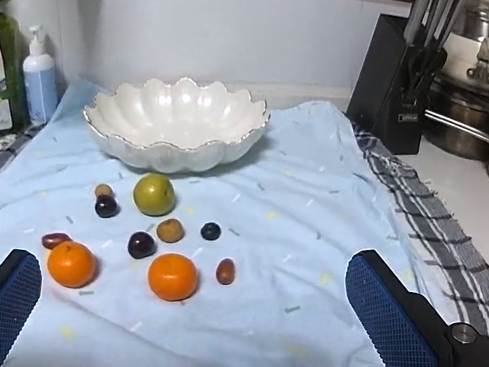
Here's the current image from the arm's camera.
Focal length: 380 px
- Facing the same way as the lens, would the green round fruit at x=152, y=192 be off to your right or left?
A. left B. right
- A
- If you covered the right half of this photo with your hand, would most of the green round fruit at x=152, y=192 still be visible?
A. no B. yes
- B
